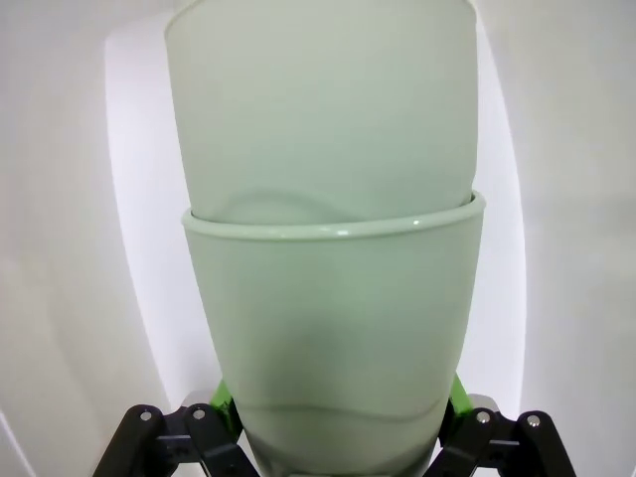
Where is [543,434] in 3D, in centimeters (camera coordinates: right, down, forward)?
(6.0, 4.9, 7.2)

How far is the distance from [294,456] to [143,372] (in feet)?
0.707

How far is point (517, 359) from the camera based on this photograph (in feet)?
0.886

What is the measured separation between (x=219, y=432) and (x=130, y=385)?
21.6 cm

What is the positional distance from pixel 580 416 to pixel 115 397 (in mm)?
419

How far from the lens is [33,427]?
0.750 feet

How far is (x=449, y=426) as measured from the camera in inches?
3.75

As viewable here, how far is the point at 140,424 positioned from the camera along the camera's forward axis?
80 mm

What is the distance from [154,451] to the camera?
78 millimetres

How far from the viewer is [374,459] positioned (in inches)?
3.29

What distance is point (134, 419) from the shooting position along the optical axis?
0.266 feet

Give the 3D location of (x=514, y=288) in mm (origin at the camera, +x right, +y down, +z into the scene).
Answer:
(174, 34, 280)

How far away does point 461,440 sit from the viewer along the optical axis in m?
0.079

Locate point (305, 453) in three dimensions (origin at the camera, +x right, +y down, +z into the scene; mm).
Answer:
(-3, 54, 83)

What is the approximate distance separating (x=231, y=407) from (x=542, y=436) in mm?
90

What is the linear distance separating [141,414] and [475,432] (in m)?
0.093

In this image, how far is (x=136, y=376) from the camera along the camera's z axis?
24.8 cm
